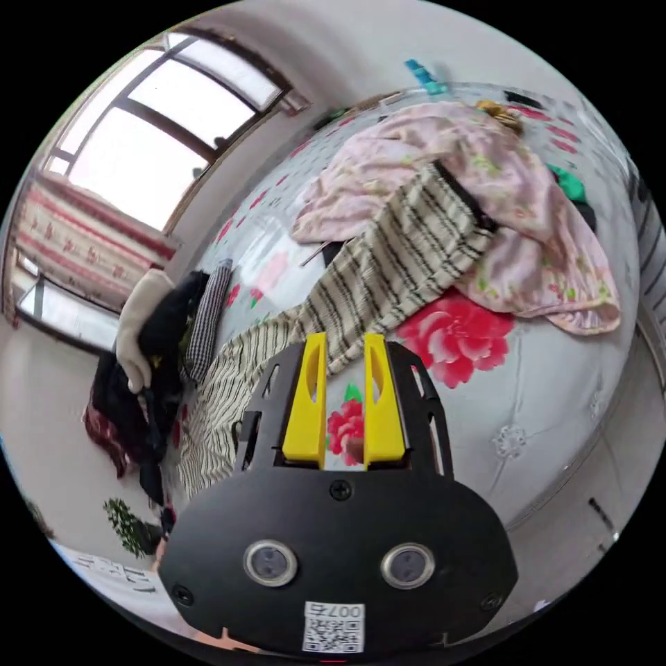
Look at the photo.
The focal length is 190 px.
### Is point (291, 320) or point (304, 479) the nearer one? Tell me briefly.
It looks like point (304, 479) is nearer.

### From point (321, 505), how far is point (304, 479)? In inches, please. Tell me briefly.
It comes to 0.4 inches.

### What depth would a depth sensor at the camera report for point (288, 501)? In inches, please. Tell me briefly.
The camera is 1.6 inches from point (288, 501).

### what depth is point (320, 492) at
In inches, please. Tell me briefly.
Its depth is about 1.7 inches.

